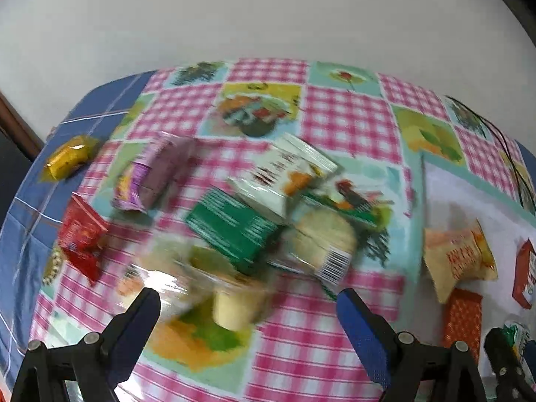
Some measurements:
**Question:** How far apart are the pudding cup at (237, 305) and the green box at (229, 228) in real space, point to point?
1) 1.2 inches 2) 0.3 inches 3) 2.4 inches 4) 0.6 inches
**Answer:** 3) 2.4 inches

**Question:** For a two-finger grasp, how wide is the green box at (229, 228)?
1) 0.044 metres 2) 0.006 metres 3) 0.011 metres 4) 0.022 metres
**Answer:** 1) 0.044 metres

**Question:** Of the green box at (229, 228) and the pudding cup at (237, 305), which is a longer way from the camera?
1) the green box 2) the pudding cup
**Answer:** 1) the green box

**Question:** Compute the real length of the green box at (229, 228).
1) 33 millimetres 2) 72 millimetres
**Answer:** 2) 72 millimetres

